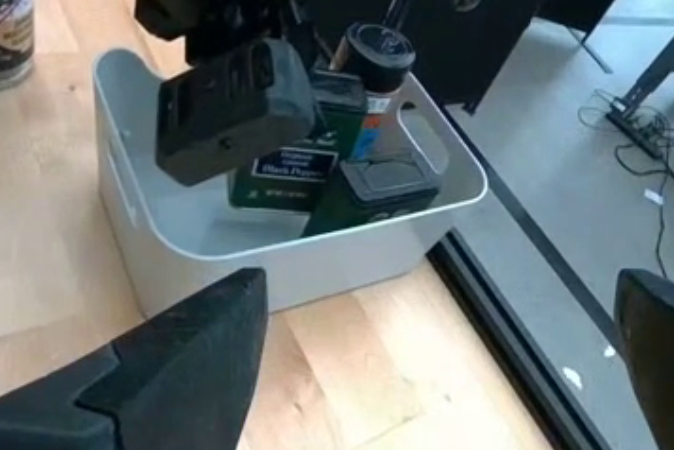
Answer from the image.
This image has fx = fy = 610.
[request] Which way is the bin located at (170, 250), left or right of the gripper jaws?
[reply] left
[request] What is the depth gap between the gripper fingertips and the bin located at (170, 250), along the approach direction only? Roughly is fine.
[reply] 5 in
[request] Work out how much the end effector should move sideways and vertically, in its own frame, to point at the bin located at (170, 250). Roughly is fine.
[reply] left by 4 in, down by 2 in
